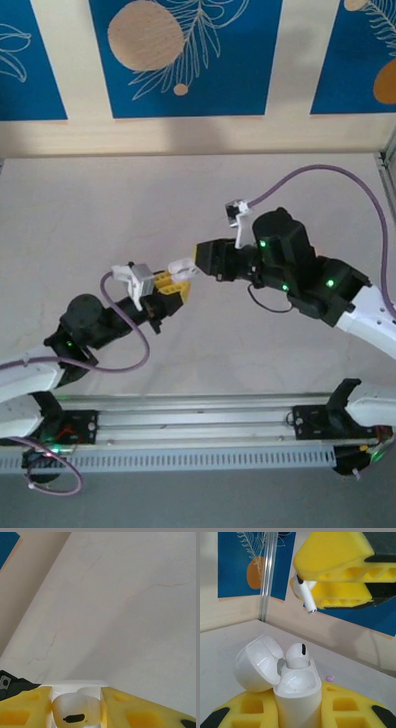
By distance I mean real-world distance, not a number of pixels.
point-to-point distance point (6, 618)–point (57, 698): 68.5 centimetres
point-to-point distance point (99, 669)–point (180, 635): 17.3 centimetres
point-to-point distance point (40, 561)–point (43, 628): 29.3 centimetres
camera range to point (57, 698): 8.9 centimetres
point (43, 628) range from camera: 60.2 centimetres
depth difference (point (6, 618) farther than point (63, 610)): 11.2 centimetres
farther from viewpoint point (180, 635) vs point (40, 561): point (40, 561)
point (99, 669) z-depth: 44.7 centimetres
